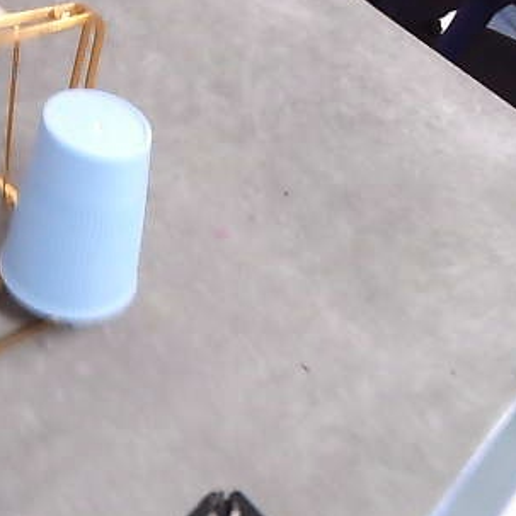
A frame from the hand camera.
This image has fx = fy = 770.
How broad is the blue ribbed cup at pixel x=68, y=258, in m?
0.06 meters
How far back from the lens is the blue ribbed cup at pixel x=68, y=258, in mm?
419 millimeters
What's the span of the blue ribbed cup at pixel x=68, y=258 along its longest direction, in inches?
5 inches
